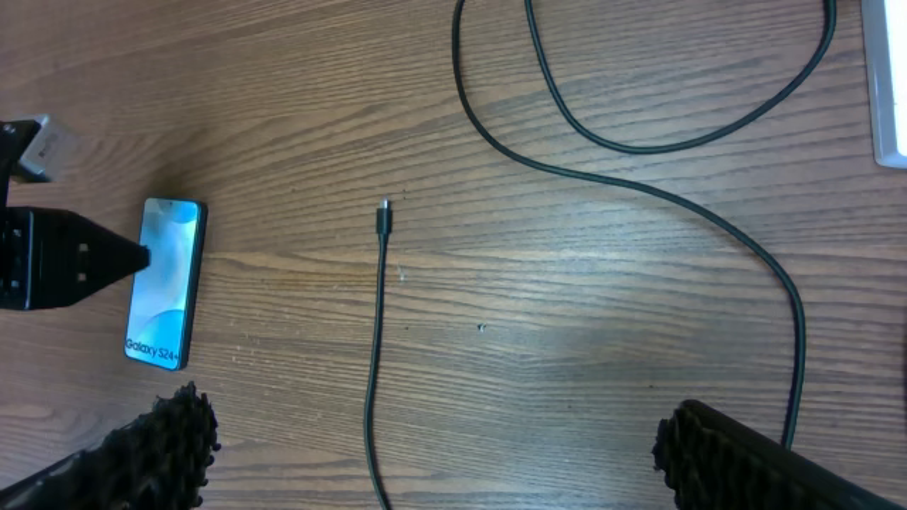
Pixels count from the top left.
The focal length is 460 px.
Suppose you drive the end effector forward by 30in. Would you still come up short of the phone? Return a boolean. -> false
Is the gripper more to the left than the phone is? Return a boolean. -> false
